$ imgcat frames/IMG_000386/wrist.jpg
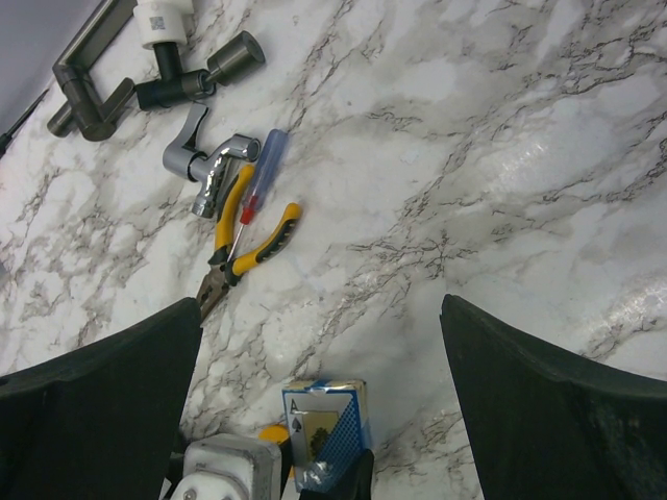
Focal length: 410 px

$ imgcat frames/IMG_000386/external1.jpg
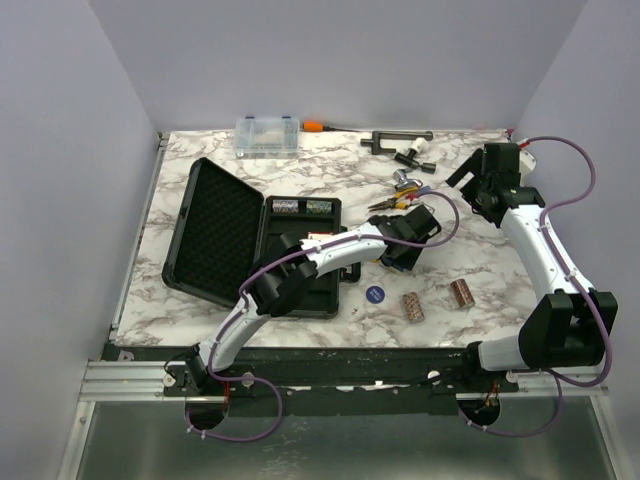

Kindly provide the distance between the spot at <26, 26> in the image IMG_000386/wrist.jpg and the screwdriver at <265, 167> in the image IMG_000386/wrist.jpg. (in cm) Straight line: 29.5cm.
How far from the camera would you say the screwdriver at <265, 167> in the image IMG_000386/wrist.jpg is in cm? It's roughly 34.0cm from the lens.
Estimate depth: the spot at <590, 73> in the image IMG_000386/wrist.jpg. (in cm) That's 25.7cm.
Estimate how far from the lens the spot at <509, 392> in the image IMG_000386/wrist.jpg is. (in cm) I'd say 9.1cm.
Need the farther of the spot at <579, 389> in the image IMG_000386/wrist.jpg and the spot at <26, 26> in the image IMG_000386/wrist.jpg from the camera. The spot at <26, 26> in the image IMG_000386/wrist.jpg, I'd say.
